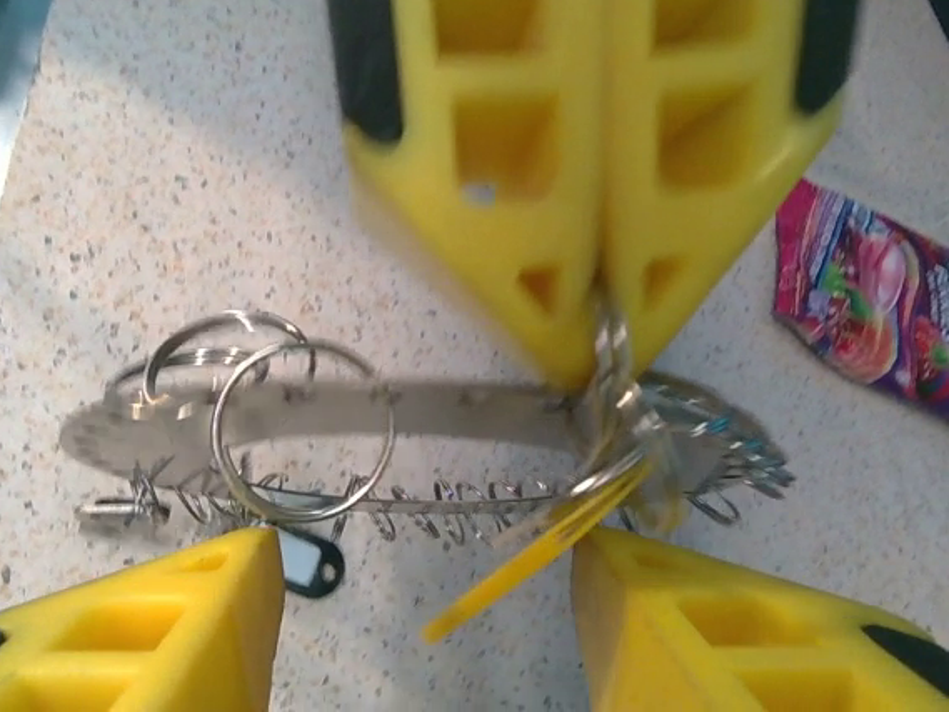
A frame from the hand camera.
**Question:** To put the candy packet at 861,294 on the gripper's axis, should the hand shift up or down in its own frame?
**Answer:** down

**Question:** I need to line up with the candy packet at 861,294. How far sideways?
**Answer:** right 252 mm

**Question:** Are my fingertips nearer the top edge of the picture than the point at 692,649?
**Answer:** yes

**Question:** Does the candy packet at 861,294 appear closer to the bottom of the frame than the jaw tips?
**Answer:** no

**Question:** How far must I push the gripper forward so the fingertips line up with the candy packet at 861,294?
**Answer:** 272 mm

